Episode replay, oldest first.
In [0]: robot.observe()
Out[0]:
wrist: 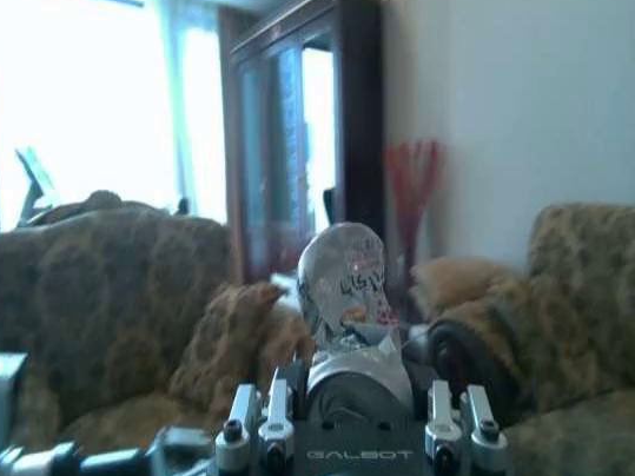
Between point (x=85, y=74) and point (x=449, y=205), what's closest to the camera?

Point (x=449, y=205)

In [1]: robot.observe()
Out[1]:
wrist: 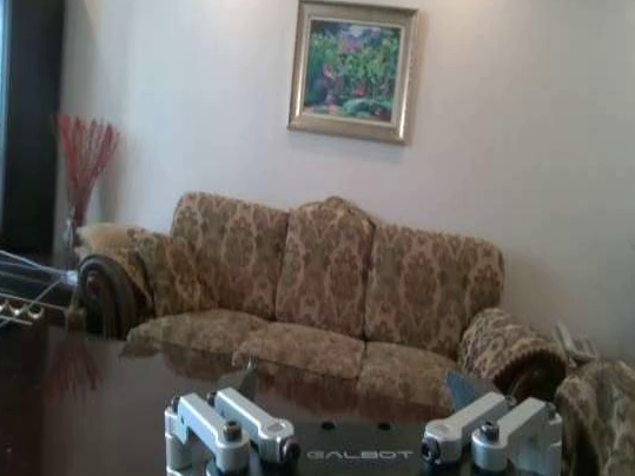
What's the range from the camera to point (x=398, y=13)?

2.49 m

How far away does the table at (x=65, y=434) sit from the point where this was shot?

0.84 m

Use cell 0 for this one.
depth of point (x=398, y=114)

2.71 m

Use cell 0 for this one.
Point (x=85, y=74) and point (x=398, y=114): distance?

2.76 m

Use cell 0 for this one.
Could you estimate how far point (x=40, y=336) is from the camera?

1.35 m

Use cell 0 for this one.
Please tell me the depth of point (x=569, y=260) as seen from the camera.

1.60 m

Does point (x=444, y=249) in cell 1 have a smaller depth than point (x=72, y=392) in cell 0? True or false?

False

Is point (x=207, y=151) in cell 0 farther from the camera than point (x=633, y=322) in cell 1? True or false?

True

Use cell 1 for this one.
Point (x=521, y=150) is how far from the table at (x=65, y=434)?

2.51 m

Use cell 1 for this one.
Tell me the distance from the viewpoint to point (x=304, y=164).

2.64 m

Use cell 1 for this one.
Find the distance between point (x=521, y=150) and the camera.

2.38 m

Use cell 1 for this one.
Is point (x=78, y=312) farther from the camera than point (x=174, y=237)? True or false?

False

